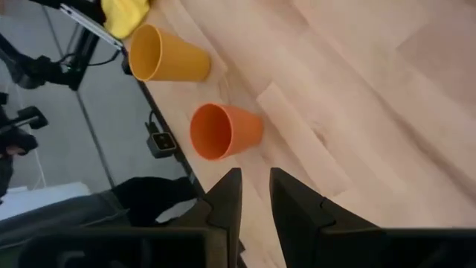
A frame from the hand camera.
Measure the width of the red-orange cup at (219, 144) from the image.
It measures about 2.6 in.
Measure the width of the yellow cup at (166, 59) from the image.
It measures about 2.7 in.
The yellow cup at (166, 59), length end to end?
5.1 in end to end.
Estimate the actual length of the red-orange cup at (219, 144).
About 4.5 in.
